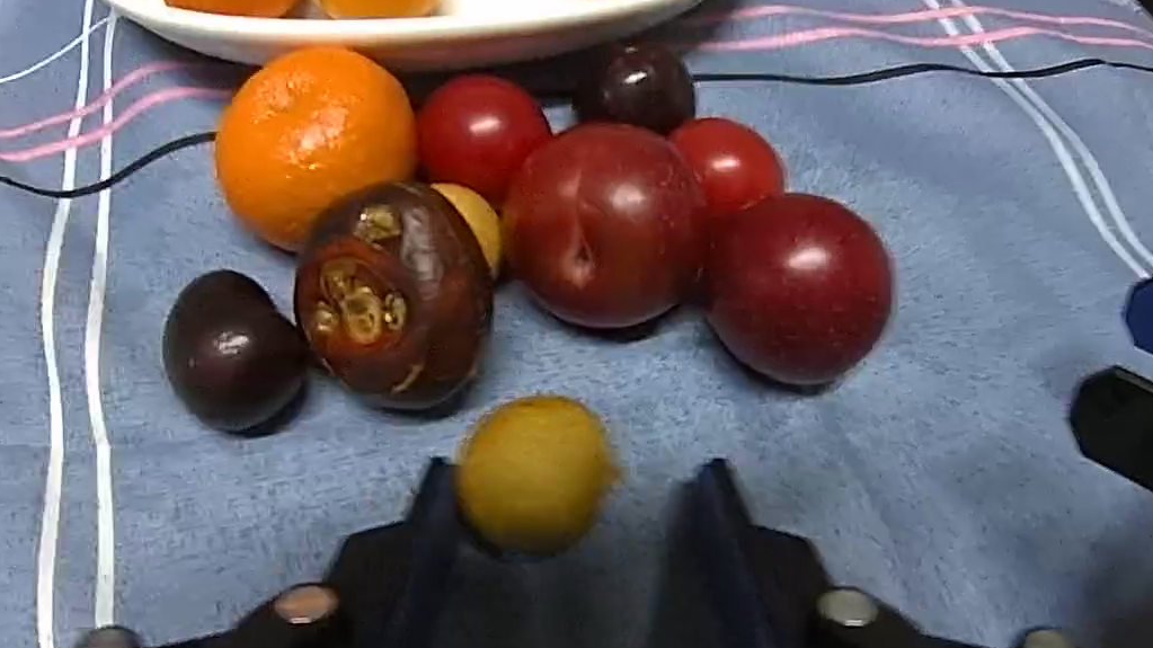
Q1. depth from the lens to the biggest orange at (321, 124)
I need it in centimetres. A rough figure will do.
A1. The biggest orange at (321, 124) sits about 13 centimetres away.

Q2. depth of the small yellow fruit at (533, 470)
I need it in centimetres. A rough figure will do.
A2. The small yellow fruit at (533, 470) sits about 11 centimetres away.

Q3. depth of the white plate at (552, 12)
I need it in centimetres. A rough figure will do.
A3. The white plate at (552, 12) sits about 15 centimetres away.

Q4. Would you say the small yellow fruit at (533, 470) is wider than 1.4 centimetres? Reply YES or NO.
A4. YES

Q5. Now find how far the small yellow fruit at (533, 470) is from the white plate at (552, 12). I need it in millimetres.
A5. My estimate is 101 millimetres.

